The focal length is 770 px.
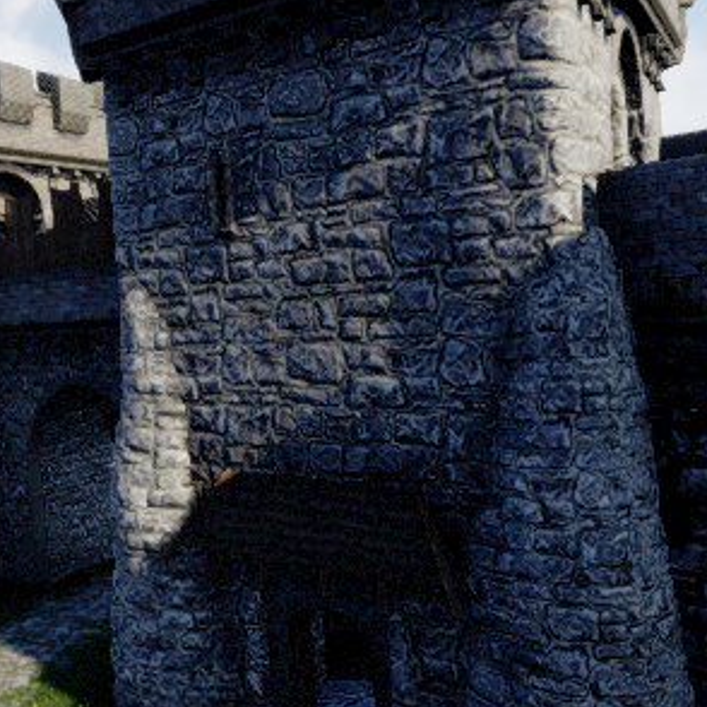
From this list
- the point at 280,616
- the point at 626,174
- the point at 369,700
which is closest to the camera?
the point at 626,174

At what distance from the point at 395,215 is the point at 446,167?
3.87 ft

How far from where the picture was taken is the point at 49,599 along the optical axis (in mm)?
23009

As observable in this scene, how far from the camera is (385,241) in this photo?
13427 mm

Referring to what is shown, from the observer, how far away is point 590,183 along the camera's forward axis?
12.8 m

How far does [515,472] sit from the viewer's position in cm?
1235

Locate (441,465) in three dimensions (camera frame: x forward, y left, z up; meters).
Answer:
(13.40, -1.44, -1.88)

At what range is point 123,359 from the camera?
54.2 ft

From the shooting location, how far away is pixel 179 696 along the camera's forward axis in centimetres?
1591

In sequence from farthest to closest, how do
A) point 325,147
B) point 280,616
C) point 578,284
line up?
point 280,616
point 325,147
point 578,284

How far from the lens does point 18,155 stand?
2541cm

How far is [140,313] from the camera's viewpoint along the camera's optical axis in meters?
16.2

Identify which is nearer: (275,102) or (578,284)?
(578,284)

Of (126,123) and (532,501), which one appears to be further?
(126,123)

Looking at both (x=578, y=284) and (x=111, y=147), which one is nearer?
(x=578, y=284)

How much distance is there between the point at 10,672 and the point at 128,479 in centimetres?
666

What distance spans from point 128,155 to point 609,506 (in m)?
11.6

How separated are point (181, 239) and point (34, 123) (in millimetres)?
14069

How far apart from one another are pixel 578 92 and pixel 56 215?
1474cm

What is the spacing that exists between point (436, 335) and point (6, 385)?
16.6 metres

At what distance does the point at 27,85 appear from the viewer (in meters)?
25.0

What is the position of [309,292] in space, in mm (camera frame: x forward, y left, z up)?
(14281, 879, 1164)

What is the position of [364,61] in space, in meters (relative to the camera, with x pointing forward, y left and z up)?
(13.24, -0.14, 5.09)
